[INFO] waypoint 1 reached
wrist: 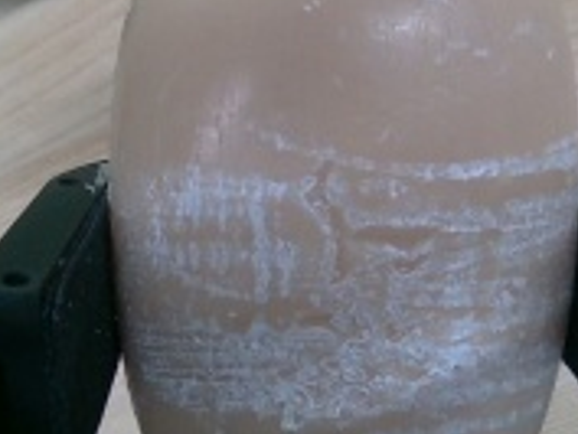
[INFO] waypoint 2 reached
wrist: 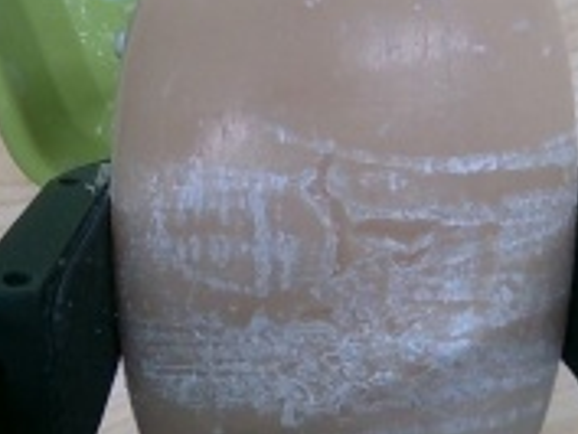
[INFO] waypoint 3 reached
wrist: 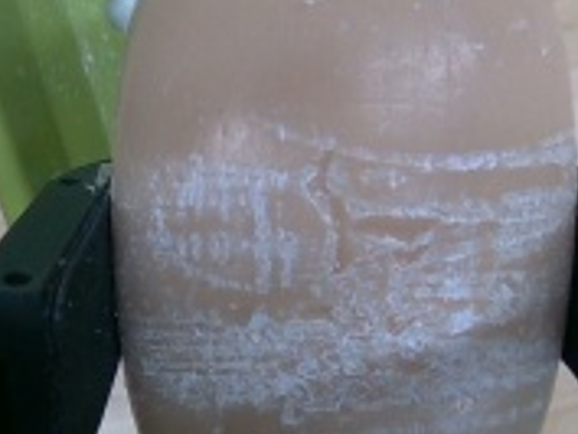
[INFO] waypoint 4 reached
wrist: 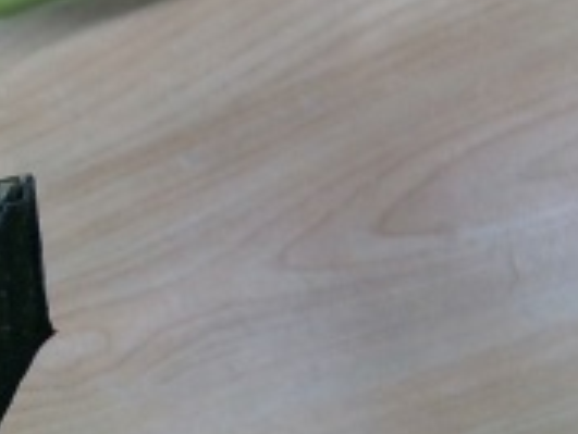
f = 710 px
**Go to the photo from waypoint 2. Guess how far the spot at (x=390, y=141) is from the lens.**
0.068 metres.

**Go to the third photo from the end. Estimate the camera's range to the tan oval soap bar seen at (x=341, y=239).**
0.070 metres.

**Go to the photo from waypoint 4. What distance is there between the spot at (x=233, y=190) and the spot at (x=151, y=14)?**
0.049 metres.

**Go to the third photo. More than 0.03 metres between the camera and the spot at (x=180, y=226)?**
Yes.

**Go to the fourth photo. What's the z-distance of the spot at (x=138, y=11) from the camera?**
0.170 metres.

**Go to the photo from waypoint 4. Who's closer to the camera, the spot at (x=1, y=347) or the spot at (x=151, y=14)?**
The spot at (x=1, y=347).

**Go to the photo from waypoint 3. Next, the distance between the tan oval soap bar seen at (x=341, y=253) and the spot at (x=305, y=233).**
0.004 metres.

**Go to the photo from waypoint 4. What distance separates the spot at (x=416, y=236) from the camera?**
0.192 metres.

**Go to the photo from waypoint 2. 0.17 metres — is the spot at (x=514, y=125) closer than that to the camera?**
Yes.

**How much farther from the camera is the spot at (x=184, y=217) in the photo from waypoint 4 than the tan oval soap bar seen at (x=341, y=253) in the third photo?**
0.119 metres.

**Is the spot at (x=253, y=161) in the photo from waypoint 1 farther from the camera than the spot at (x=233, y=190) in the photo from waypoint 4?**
No.

